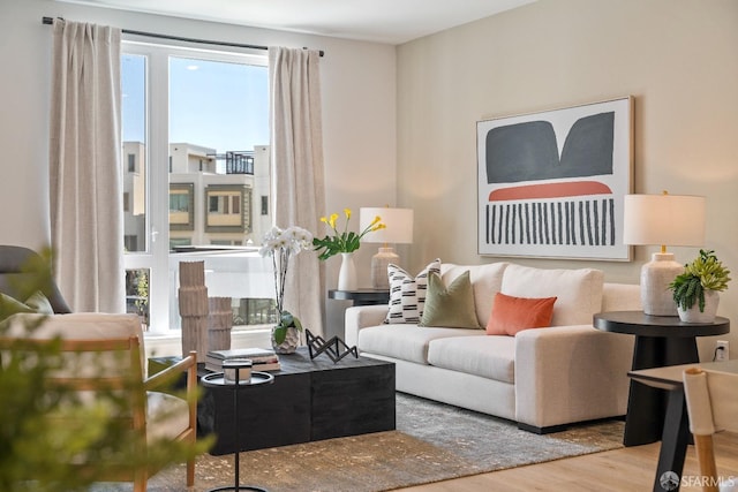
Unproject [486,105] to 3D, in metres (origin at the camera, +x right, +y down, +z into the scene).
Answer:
(0.87, -1.04, 6.53)

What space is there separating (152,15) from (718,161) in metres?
3.98

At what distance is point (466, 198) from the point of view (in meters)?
6.72

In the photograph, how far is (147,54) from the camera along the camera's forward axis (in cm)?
642

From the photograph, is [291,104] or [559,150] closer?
[559,150]

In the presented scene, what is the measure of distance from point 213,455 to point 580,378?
197 centimetres

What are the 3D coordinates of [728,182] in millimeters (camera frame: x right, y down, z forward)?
(1964, -347, 4820)

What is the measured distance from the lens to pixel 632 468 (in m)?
3.99

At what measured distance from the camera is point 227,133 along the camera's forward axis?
22.3ft

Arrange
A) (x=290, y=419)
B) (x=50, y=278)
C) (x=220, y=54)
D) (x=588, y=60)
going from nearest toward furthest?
1. (x=50, y=278)
2. (x=290, y=419)
3. (x=588, y=60)
4. (x=220, y=54)

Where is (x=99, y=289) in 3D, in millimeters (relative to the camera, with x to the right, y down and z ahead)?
(-1833, 298, 6000)

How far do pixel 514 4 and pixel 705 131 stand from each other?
183 cm

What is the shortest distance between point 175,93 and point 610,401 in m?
3.82

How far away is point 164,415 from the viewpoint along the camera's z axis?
37cm

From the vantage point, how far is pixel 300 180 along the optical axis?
6871 mm

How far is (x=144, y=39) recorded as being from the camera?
6.30 m

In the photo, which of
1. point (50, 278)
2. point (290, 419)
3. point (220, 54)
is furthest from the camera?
point (220, 54)

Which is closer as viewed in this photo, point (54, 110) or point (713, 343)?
point (713, 343)

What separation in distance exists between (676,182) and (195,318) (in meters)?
2.83

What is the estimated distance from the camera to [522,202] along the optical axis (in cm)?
614

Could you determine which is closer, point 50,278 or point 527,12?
point 50,278

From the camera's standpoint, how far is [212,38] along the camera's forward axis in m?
6.63

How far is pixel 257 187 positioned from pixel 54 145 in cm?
161
